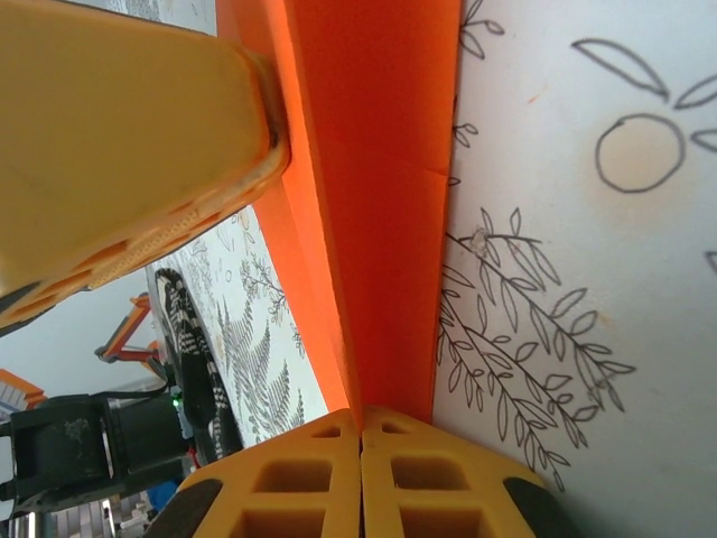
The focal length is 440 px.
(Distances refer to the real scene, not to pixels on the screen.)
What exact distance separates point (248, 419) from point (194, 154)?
0.680ft

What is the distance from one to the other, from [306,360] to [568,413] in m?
0.094

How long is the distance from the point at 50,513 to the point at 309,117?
0.435 metres

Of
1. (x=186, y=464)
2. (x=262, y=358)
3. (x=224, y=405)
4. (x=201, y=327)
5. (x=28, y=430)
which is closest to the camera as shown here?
(x=262, y=358)

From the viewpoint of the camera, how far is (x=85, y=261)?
0.060 metres

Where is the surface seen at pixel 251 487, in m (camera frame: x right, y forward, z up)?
(-0.016, 0.063, -0.031)

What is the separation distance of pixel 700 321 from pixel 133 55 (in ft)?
0.221

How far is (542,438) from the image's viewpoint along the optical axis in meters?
0.063

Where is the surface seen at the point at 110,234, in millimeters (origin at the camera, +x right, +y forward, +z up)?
(-31, 54, 4)

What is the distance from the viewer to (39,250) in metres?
0.051

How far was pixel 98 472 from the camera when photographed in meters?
0.361

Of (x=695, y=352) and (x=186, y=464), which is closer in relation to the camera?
(x=695, y=352)

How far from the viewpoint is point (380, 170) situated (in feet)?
0.237

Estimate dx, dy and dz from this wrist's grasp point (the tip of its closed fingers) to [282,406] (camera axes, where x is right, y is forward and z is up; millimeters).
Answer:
(-31, 79, -20)

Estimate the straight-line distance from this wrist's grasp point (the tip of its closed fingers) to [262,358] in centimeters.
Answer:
9.9

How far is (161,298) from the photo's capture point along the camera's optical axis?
35.2 centimetres

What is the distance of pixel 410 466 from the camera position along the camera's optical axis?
7.2cm

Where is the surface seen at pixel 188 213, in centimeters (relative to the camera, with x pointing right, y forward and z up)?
(-2.5, 6.5, 0.8)

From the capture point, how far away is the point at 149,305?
69.2 cm

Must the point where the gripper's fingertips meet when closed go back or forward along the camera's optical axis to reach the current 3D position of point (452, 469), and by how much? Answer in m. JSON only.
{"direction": "back", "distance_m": 0.022}

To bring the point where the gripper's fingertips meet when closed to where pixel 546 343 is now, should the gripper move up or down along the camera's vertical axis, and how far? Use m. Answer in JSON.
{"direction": "up", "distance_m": 0.024}

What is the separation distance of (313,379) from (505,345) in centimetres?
8.4

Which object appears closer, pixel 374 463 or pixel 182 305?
pixel 374 463

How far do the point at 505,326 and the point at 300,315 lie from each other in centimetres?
6.7

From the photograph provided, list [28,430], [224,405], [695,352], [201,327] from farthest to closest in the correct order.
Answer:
[28,430]
[201,327]
[224,405]
[695,352]

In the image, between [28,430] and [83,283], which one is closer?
[83,283]

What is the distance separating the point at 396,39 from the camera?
0.211 ft
